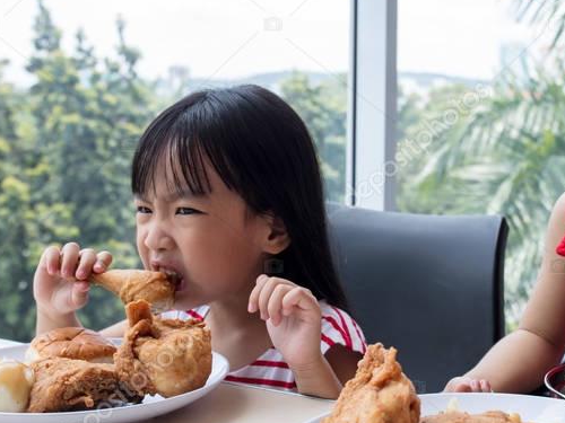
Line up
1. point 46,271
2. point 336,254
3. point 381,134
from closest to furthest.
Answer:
point 46,271
point 336,254
point 381,134

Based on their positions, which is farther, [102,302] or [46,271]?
[102,302]

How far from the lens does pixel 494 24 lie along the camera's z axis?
2840mm

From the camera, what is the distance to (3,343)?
126cm

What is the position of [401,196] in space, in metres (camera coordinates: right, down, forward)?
(0.37, -0.05, 2.65)

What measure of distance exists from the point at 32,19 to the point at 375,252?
121 cm

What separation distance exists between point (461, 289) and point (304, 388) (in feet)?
1.21

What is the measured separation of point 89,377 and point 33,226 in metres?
1.65

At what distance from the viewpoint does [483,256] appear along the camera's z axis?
1.41 metres

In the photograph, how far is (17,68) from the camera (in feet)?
7.70

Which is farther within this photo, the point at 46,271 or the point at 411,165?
the point at 411,165

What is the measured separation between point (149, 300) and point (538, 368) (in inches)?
25.1

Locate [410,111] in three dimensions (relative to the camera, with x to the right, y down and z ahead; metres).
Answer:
(0.38, -0.30, 2.53)

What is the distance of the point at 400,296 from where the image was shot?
1513 mm

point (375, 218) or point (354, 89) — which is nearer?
point (375, 218)

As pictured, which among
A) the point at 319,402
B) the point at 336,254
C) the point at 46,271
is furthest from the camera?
the point at 336,254

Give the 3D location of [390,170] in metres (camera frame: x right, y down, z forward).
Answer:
(0.30, -0.11, 2.39)

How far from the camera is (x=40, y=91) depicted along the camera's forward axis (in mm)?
2405

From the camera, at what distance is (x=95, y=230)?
2.47 m

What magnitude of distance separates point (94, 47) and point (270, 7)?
0.48 meters

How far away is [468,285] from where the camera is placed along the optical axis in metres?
1.41

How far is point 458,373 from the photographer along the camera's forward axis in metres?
1.43

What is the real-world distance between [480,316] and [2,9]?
4.49 feet
